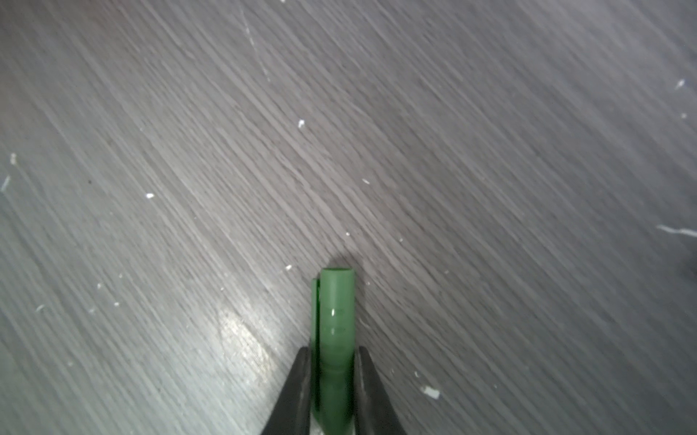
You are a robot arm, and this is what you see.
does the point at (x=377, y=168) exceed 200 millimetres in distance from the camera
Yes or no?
No.
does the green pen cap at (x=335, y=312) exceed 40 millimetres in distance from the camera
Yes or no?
Yes.
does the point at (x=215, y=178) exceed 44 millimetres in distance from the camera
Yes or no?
Yes.
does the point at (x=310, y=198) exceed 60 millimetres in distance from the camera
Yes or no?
Yes.
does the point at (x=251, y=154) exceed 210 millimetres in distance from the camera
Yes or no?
No.
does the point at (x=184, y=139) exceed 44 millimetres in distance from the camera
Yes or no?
Yes.
